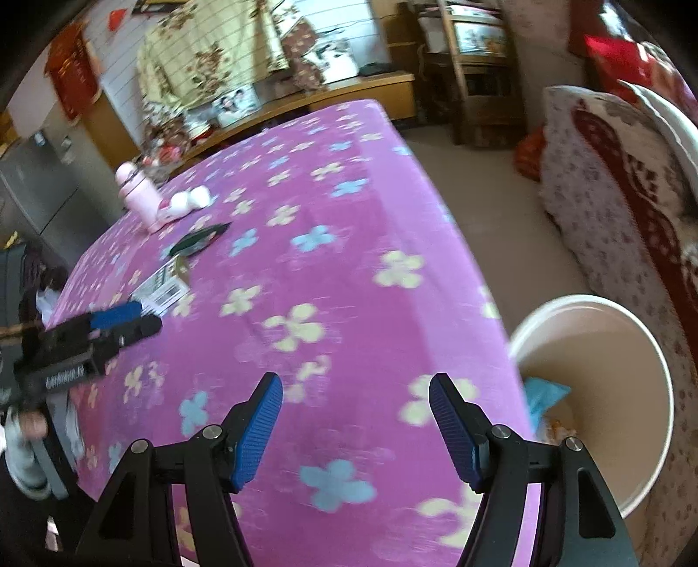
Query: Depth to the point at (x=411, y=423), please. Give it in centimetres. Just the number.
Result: 14.6
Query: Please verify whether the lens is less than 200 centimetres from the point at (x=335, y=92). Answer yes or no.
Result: yes
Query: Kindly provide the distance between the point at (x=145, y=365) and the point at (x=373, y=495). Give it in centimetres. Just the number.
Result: 27.0
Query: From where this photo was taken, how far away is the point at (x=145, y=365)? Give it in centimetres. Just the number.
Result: 23.4
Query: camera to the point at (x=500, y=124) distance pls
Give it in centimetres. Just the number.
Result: 93.8
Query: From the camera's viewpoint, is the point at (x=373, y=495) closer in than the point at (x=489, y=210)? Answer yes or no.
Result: yes
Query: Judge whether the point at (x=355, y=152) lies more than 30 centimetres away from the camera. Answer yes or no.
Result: yes
